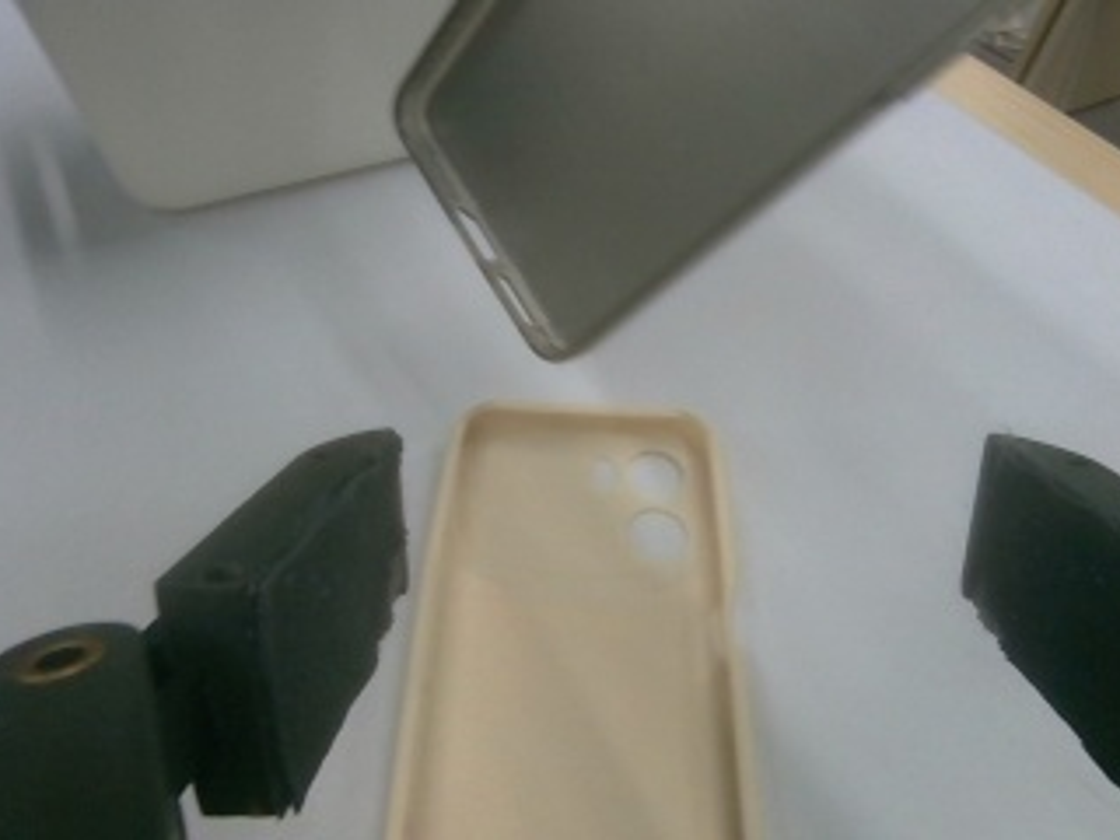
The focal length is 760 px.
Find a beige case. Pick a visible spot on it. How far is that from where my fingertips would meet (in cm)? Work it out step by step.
Where the fingertips would meet: at (679, 464), depth: about 11.2 cm
Beige case: at (575, 708), depth: about 19.1 cm
Ahead = object depth - fingertip depth = 19.1 - 11.2 = 7.9 cm
Right of the fingertips: about -2.0 cm
Down from the fingertips: about 6.6 cm
Straight-line distance = sqrt(ahead^2 + right^2 + down^2) = sqrt(7.9^2 + (-2.0)^2 + 6.6^2) = 10.5 cm
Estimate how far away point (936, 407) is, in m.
0.27
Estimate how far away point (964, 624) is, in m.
0.22
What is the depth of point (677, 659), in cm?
20.1
